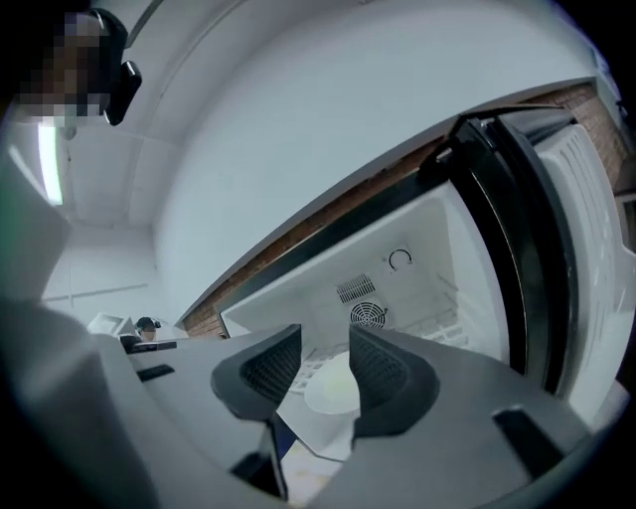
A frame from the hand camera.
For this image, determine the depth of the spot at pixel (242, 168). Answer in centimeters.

60.3cm.

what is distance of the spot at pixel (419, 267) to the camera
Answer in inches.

10.8in.

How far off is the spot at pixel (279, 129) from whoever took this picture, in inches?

20.1in.

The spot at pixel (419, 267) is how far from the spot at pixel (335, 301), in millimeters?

209mm.

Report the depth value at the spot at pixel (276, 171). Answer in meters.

0.522m.

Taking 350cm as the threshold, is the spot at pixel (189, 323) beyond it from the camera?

Nope.

